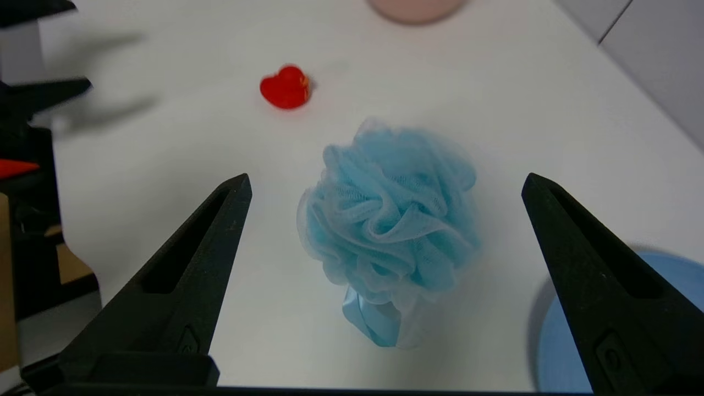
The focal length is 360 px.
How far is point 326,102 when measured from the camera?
15.18 inches

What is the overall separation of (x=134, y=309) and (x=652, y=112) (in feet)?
1.607

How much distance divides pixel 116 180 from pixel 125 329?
348 mm

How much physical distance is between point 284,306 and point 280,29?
1.069 feet

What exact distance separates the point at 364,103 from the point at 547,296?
0.838 feet

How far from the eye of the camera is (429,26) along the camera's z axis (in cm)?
43.2

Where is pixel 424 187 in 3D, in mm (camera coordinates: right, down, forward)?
(47, -9, 238)

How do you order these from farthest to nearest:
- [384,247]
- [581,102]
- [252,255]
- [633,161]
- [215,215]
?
[581,102] → [633,161] → [252,255] → [384,247] → [215,215]

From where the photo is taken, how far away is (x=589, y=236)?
9.0cm

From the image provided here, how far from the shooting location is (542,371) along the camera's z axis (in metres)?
0.273

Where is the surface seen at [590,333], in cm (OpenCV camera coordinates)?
(5.3, 3.0, 7.9)

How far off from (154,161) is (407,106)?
0.874ft

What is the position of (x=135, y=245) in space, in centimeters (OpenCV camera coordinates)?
(-20.0, 4.1, 32.3)

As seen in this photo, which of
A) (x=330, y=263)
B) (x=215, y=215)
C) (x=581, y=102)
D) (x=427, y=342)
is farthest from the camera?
(x=581, y=102)

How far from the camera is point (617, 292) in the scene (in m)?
0.072

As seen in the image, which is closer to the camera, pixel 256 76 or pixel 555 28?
pixel 256 76

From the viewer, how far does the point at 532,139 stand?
0.365 meters

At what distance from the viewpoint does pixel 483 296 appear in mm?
303

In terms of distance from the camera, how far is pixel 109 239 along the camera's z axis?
325 mm

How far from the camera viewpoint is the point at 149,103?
38.8 centimetres

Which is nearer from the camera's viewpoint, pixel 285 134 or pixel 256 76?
pixel 285 134

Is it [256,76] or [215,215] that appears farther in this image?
[256,76]

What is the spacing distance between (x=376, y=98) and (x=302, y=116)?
83 millimetres
